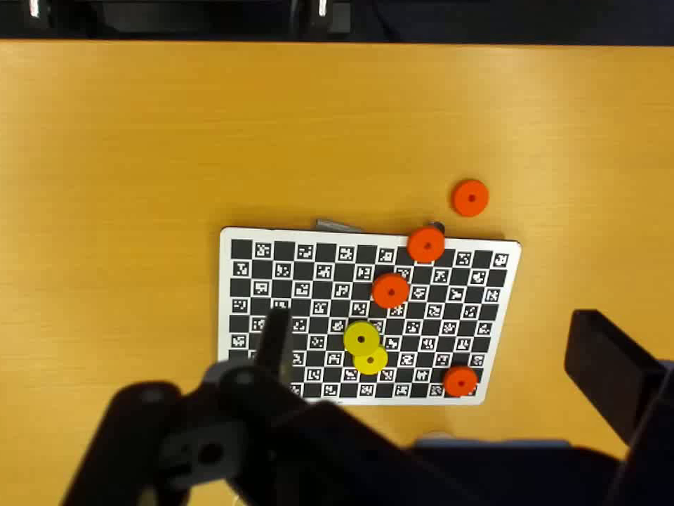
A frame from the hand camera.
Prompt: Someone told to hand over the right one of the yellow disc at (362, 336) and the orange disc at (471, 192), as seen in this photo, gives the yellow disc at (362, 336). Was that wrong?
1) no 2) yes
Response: 2) yes

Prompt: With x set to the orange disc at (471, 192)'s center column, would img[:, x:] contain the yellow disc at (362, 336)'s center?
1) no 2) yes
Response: 1) no

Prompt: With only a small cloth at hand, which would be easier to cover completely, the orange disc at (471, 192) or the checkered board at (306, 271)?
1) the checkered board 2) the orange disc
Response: 2) the orange disc

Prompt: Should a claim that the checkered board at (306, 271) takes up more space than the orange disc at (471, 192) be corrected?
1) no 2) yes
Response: 1) no

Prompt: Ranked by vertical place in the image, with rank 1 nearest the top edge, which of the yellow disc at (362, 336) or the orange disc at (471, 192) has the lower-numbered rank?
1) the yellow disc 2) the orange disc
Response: 2) the orange disc

